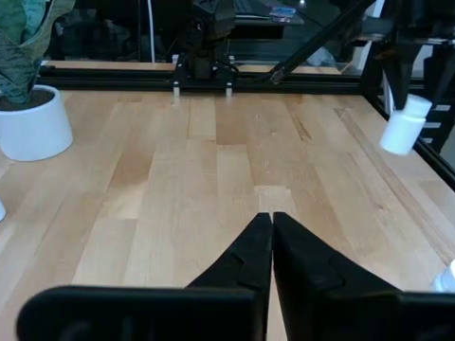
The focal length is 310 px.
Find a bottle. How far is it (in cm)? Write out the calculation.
Pixel: (402, 123)
Edges: (391, 152), (419, 96)
Apparent span = sqrt((419 - 391)^2 + (152 - 96)^2) = 63 px
Real span: about 7.5 cm
Depth = focal length * real span / apparent span = 310 * 7.5 / 63 = 36.9 cm
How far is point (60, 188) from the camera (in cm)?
38.1
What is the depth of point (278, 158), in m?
0.46
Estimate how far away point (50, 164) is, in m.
0.42
